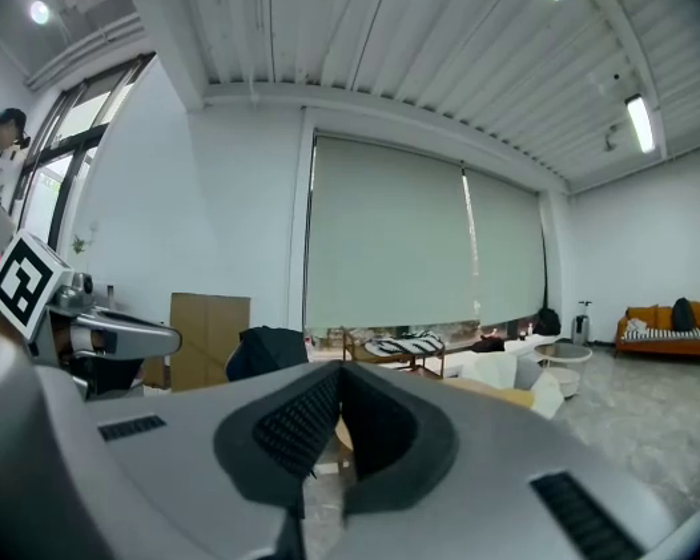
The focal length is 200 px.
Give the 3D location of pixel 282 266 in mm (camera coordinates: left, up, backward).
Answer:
(480, 91, -1381)

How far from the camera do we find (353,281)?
1.675 m

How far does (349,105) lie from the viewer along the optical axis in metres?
1.418

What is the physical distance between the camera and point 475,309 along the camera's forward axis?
1.969m

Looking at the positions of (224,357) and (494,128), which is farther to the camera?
(494,128)

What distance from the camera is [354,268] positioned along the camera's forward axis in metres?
1.679

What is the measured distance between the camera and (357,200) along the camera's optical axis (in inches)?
66.94

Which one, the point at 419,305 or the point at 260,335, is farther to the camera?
the point at 419,305

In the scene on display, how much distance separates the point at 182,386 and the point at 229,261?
3.374 ft

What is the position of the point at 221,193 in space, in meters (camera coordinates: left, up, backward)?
(0.989, 0.651, -1.284)

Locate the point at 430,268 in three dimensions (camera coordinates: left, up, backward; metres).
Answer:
(-0.773, 0.107, -1.848)

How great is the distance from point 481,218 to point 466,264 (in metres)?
0.619

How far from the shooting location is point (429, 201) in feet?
6.147

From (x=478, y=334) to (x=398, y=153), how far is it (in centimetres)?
226.2

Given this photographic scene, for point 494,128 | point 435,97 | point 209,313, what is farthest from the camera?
point 494,128

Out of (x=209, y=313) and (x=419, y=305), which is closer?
(x=209, y=313)

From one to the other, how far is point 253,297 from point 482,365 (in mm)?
1961

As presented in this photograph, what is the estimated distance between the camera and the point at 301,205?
4.575ft

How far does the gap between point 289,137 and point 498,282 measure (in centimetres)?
267.1

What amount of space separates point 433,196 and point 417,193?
19.7 cm

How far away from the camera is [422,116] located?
1.570m

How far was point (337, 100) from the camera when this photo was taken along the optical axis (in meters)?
1.380

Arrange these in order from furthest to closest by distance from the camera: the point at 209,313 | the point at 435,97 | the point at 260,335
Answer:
the point at 435,97
the point at 209,313
the point at 260,335
